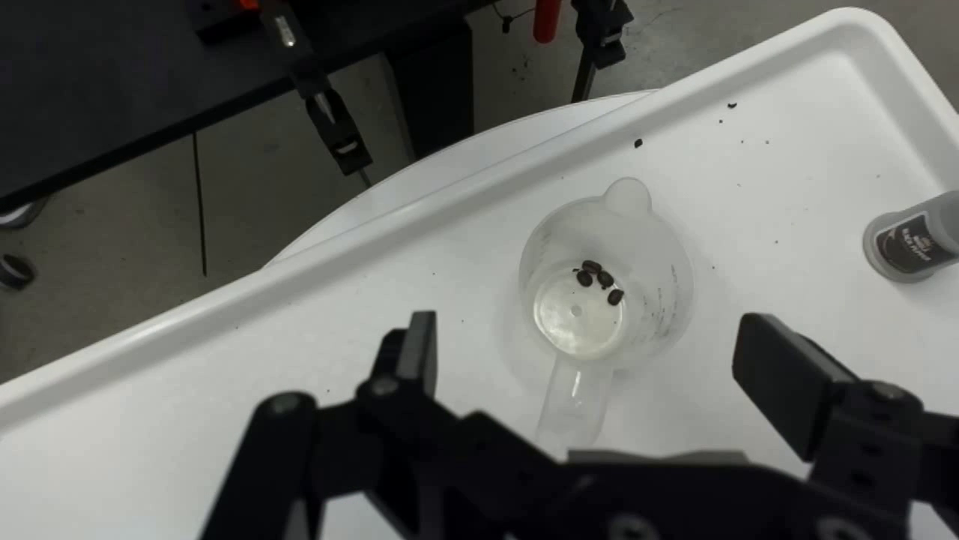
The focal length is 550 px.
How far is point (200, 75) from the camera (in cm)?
32.6
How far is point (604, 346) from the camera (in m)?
0.326
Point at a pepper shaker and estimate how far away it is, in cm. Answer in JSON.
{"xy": [909, 243], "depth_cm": 31.3}
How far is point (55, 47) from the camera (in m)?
0.330
